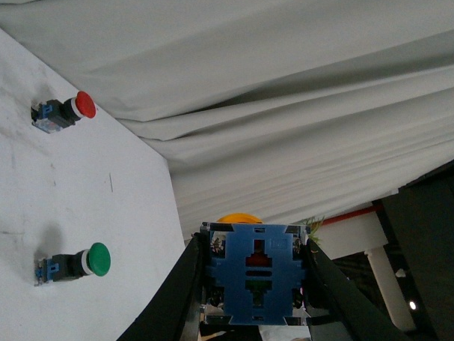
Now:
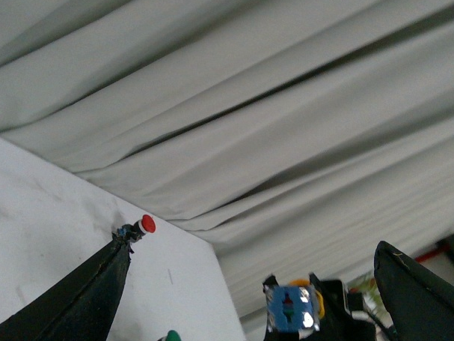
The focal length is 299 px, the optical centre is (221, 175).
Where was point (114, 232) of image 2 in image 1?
[34, 108]
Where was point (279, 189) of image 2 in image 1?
[257, 105]
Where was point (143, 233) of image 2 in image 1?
[78, 117]
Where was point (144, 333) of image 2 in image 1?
[64, 242]
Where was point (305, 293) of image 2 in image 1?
moved
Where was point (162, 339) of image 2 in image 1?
[84, 252]
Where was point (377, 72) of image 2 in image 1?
out of view
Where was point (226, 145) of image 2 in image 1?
[208, 19]
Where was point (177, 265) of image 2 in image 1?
[122, 172]
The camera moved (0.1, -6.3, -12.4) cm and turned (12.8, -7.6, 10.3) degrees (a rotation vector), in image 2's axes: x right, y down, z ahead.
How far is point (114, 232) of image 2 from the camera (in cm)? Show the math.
In image 1: (34, 108)
Lens distortion: small
Corrected for the turn = (34, 108) rotated by (-12.8, 7.6, -10.3) degrees = (85, 206)
Disparity in x = 85 − 114 = -29 px
Pixels from centre = 85 − 221 = -136 px
Depth = (focal length × move right − pixels from centre × move ahead) / disparity = (299 × 0.1 − (-136) × (-12.4)) / (-29) = (29.9 − 1686.4) / (-29) = -1656.5 / (-29) = 57.1 cm
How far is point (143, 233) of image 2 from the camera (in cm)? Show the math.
In image 1: (78, 117)
Lens distortion: small
Corrected for the turn = (78, 117) rotated by (-12.8, 7.6, -10.3) degrees = (123, 207)
Disparity in y = 207 − 233 = -26 px
Pixels from centre = 207 − 175 = 32 px
Depth = (focal length × move down − pixels from centre × move ahead) / disparity = (299 × (-6.3) − 32 × (-12.4)) / (-26) = (-1883.7 − (-396.8)) / (-26) = -1486.9 / (-26) = 57.2 cm
